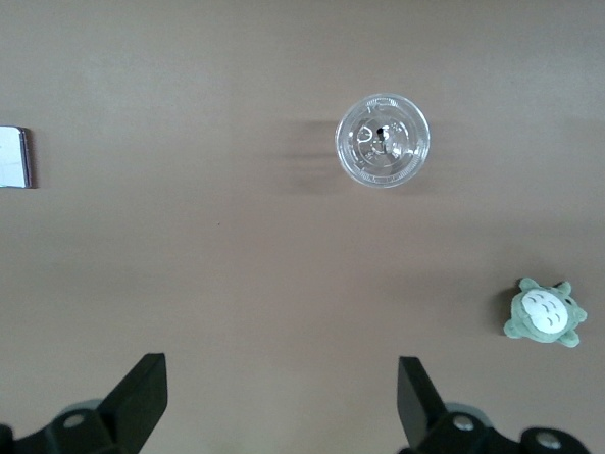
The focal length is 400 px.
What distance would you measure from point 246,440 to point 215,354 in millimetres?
165

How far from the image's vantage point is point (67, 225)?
0.60 m

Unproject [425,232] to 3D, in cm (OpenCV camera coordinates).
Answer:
(18.1, 0.7, 57.4)

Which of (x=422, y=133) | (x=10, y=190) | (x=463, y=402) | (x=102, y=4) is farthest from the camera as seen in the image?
(x=463, y=402)

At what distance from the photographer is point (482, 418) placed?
25.09 inches

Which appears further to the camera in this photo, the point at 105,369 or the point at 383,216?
the point at 105,369

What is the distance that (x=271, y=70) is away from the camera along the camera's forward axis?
53.6 centimetres

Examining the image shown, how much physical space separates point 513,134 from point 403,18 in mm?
219

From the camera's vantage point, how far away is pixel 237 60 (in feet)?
1.75

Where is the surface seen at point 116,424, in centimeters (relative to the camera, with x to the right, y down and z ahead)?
(-5.4, 5.7, 11.5)

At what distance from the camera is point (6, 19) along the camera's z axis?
53.9cm

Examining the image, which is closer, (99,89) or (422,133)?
(422,133)

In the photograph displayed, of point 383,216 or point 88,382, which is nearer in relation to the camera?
point 383,216

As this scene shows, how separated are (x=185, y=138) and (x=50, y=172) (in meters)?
0.21

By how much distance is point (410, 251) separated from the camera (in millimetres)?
581

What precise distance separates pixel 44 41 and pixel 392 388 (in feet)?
2.37

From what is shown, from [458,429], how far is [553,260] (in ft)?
1.90

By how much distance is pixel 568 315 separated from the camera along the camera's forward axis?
0.53 metres

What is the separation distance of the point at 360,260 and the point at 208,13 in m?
0.40

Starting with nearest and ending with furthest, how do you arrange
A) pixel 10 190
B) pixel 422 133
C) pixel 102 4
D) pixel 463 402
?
pixel 422 133
pixel 102 4
pixel 10 190
pixel 463 402

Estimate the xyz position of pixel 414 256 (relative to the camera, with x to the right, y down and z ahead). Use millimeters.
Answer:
(167, 44, 583)

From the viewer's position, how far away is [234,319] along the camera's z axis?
2.031 feet

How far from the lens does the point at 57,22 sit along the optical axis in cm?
53.6
